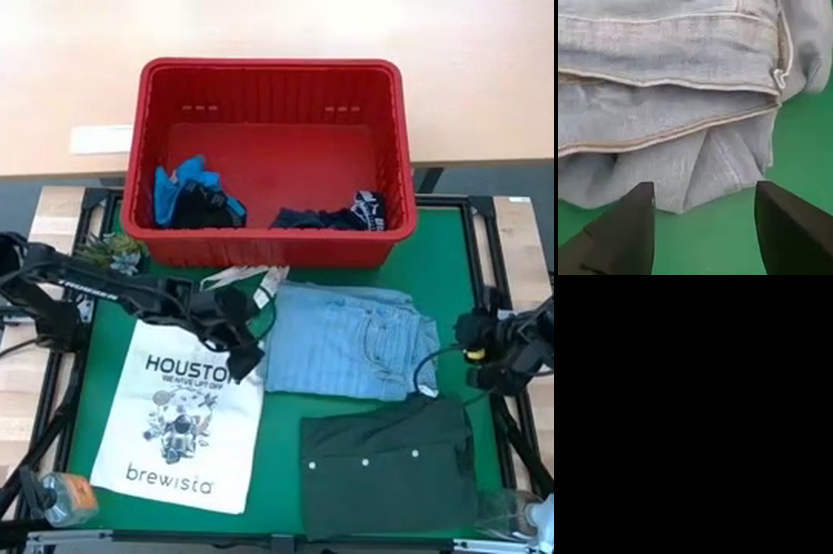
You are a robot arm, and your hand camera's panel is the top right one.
Estimate the distance between the camera and the spot at pixel (639, 172). Use mm. A rough figure will do. Don't use digits.

one hundred ninety-one millimetres

What's the length of the vector from the spot at pixel (756, 22) to the denim at (642, 103), in mm? A rough figure will do. Don't use digits.

seventy-three millimetres

How far off is the denim at (642, 103) from whoever took this picture, in mm? A rough figure will do. Don't use digits.

one hundred eighty-four millimetres

What's the depth of the spot at pixel (646, 238) in this frame, in mm? A rough figure will do. Don't use digits.

eighty-four millimetres

Who's closer to the camera, the spot at pixel (679, 242) or the spot at pixel (670, 118)?

the spot at pixel (670, 118)

What's the straight distance from the spot at pixel (581, 258) over to the spot at pixel (646, 238), in mm? A rough figure will do. Don't use digits.

twenty-five millimetres

